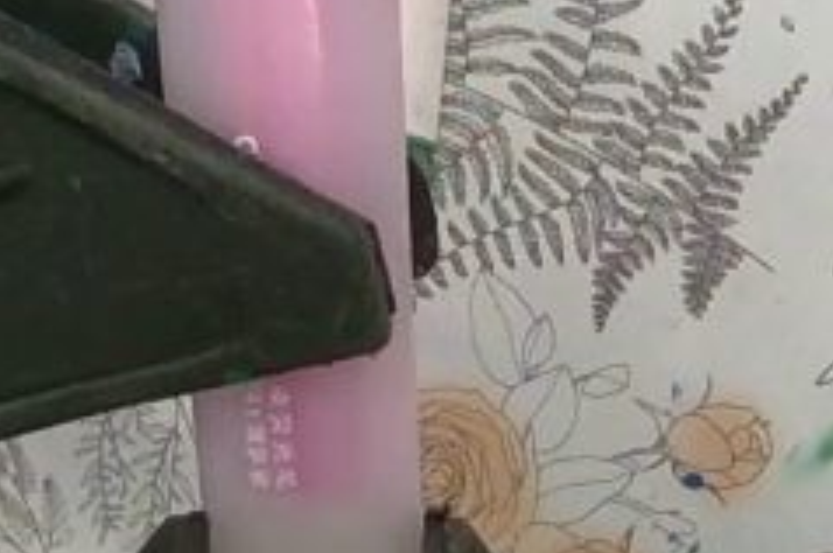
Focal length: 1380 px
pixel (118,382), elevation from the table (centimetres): 15.4
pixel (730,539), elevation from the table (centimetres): 0.0
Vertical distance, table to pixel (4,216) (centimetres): 16.3
